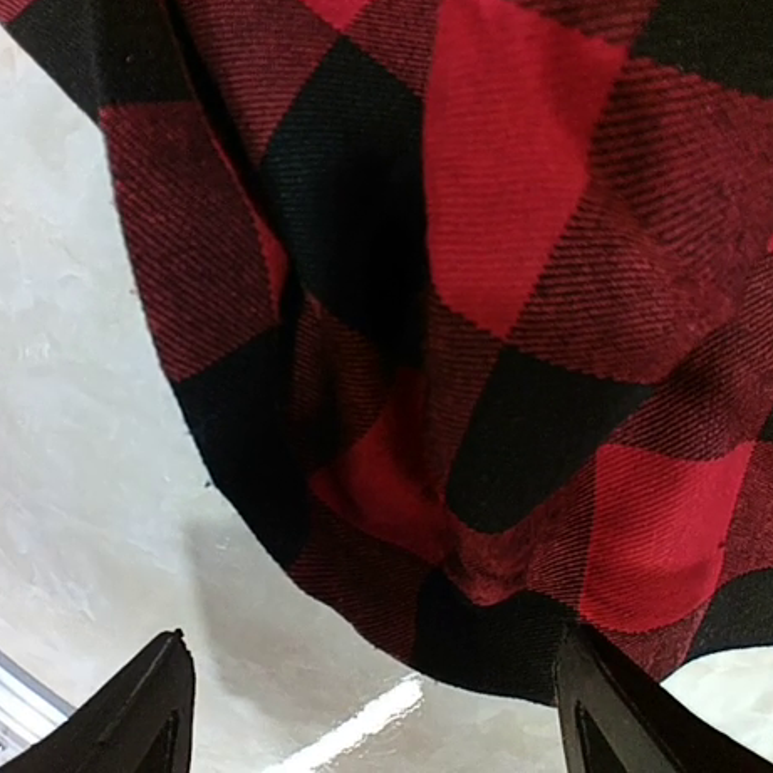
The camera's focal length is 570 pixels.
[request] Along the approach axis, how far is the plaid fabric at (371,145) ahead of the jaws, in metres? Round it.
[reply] Looks like 0.03 m.
